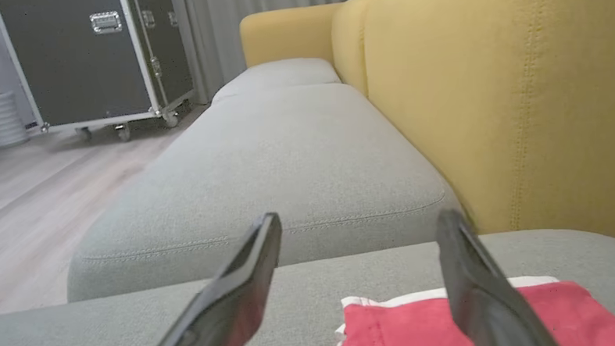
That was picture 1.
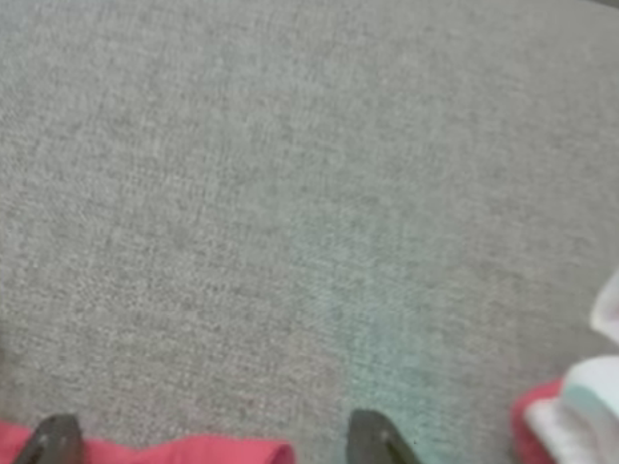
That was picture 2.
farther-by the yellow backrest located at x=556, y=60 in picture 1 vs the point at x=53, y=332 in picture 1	7.1 centimeters
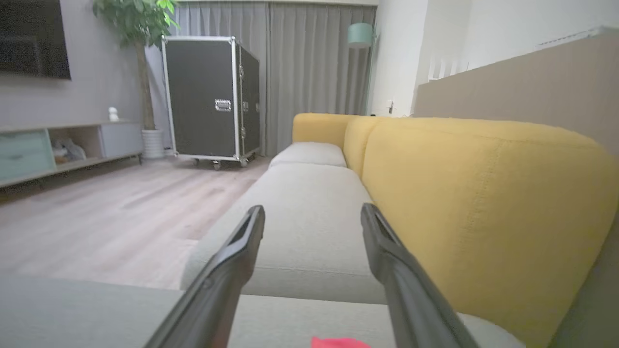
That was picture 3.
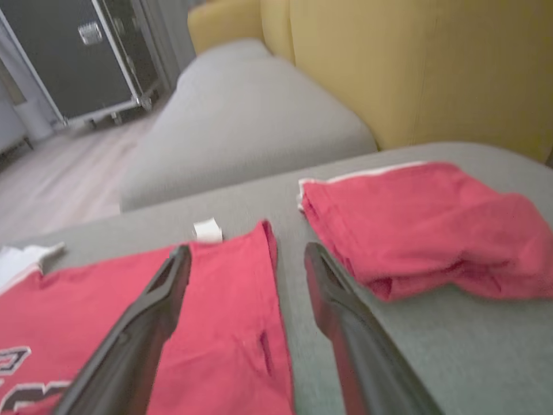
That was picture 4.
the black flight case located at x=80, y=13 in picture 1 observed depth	224.7 centimeters
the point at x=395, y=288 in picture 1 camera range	29.7 centimeters
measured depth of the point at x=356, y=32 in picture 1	149.0 centimeters
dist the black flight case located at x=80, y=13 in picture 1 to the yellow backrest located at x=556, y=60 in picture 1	248.9 centimeters
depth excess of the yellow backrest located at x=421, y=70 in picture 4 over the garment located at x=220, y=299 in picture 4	26.4 centimeters
